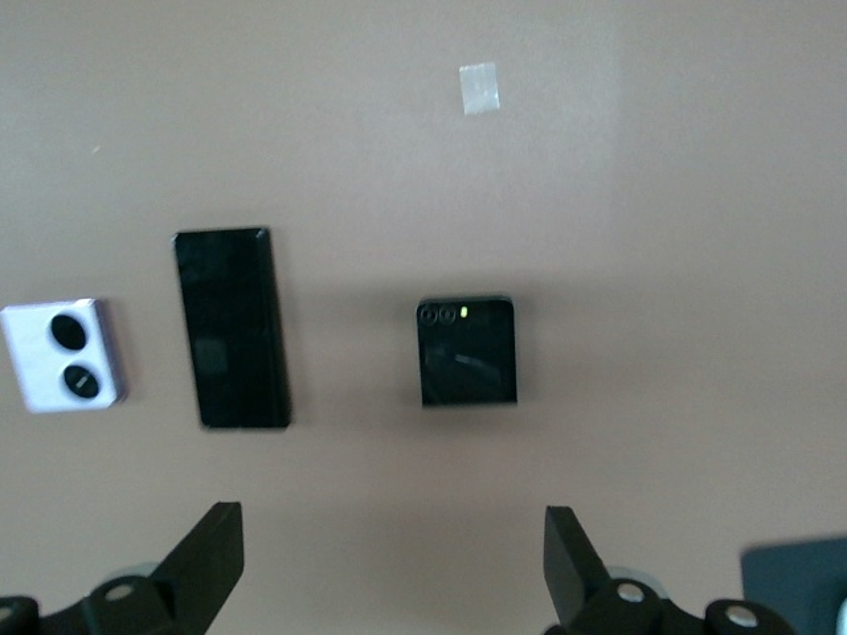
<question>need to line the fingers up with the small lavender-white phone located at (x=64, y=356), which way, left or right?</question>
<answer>left</answer>
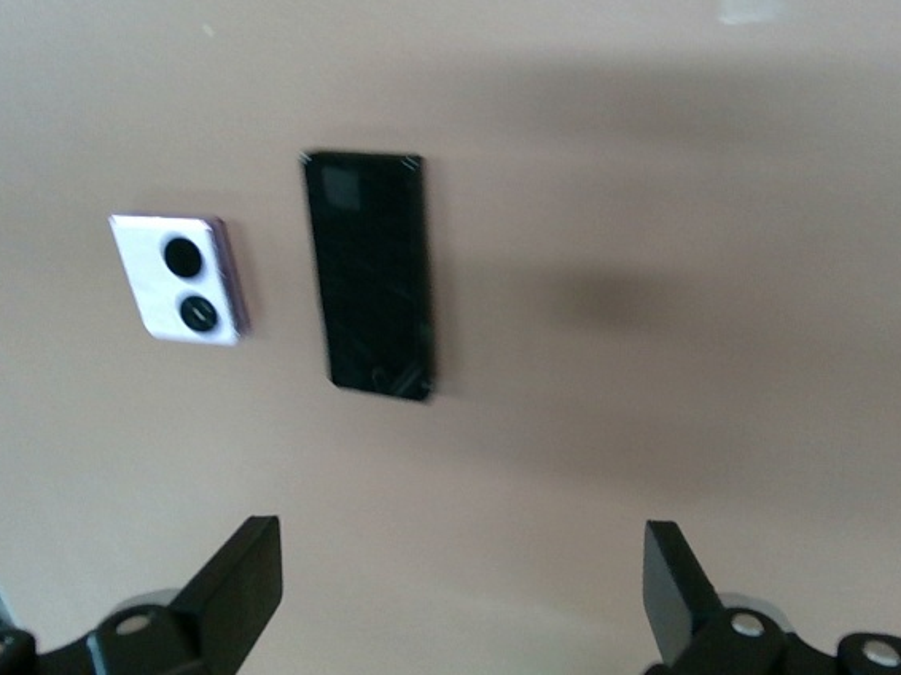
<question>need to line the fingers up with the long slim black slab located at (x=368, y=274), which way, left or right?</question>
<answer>left</answer>
